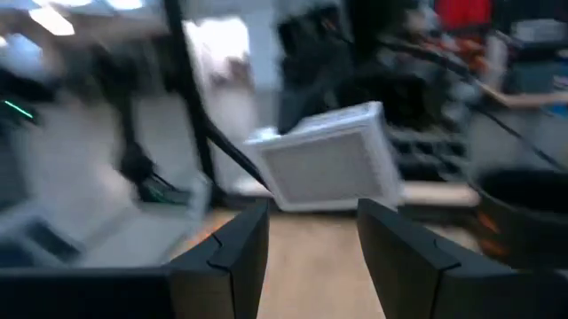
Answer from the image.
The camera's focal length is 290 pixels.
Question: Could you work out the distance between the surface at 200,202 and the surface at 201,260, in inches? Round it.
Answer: 26 inches

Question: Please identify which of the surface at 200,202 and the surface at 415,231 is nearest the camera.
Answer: the surface at 415,231

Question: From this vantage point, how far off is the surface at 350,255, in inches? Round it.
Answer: 22 inches

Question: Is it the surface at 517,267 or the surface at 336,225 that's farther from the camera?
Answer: the surface at 336,225

